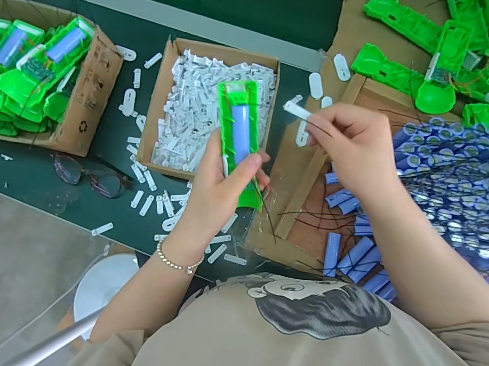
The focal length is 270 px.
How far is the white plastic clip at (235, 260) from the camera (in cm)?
43.8
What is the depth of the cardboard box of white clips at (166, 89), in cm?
43.7
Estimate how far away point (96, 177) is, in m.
0.446
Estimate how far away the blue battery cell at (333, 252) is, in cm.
42.0
